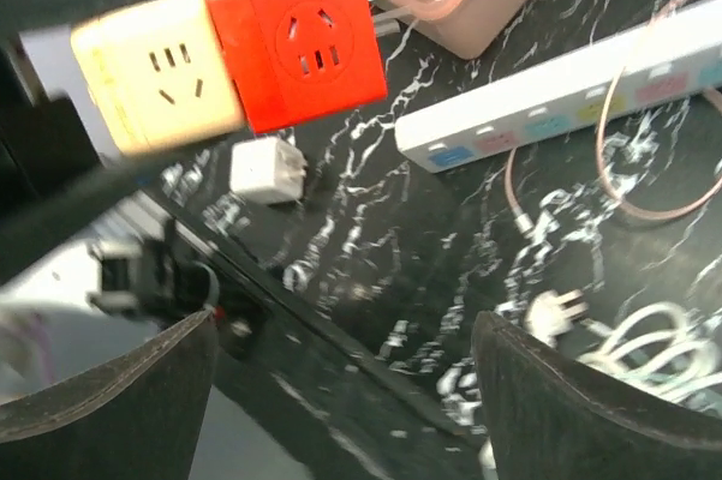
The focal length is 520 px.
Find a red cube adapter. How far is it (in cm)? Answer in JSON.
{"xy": [291, 9], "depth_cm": 19.6}
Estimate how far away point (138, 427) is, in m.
0.093
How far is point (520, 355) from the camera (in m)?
0.107
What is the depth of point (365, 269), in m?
0.526
